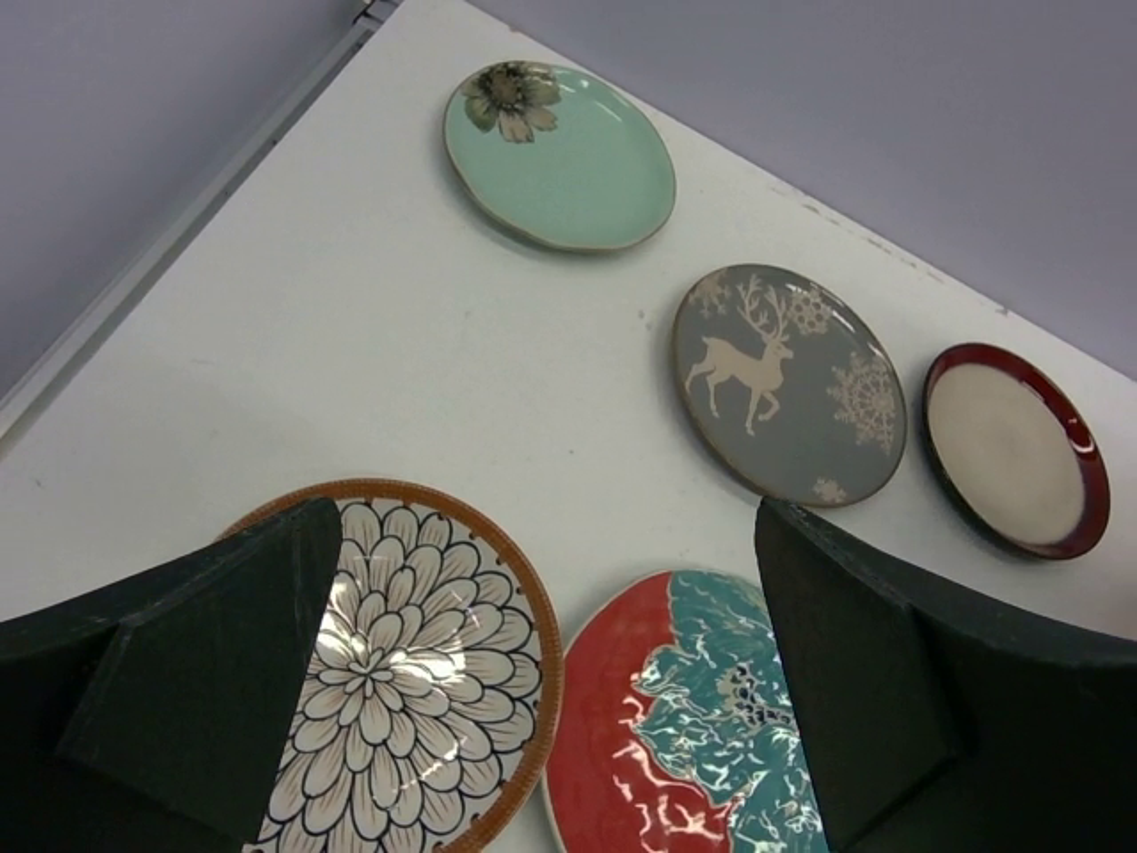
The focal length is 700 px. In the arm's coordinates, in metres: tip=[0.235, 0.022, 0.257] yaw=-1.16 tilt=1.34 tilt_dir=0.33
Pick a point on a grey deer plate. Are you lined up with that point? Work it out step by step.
Grey deer plate: at (791, 391)
Spot straight below the gripper: (415, 661)
Error right in the picture ≈ 0.273 m
Error up in the picture ≈ 0.215 m
Picture right, in the arm's axes = (cos(yaw), sin(yaw)) = (cos(-1.16), sin(-1.16)) = (0.399, -0.917)
Picture up, in the arm's axes = (-sin(yaw), cos(yaw)) = (0.917, 0.399)
Move = error right · picture right + error up · picture up = 0.273 · (0.399, -0.917) + 0.215 · (0.917, 0.399) = (0.306, -0.165) m
Goal = tip + move = (0.235, 0.022) + (0.306, -0.165) = (0.541, -0.143) m
Distance to move = √(0.306² + (-0.165)²) = 0.348 m
Lined up (within 0.02 m)? 0.348 ≥ 0.02, so no
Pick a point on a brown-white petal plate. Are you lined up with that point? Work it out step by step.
Brown-white petal plate: at (423, 724)
Spot straight below the gripper: (415, 661)
Error right in the picture ≈ 0.007 m
Error up in the picture ≈ -0.031 m
Picture right, in the arm's axes = (cos(yaw), sin(yaw)) = (cos(-1.16), sin(-1.16)) = (0.399, -0.917)
Picture up, in the arm's axes = (-sin(yaw), cos(yaw)) = (0.917, 0.399)
Move = error right · picture right + error up · picture up = 0.007 · (0.399, -0.917) + (-0.031) · (0.917, 0.399) = (-0.026, -0.019) m
Goal = tip + move = (0.235, 0.022) + (-0.026, -0.019) = (0.209, 0.003) m
Distance to move = √((-0.026)² + (-0.019)²) = 0.032 m
Lined up (within 0.02 m)? 0.032 ≥ 0.02, so no
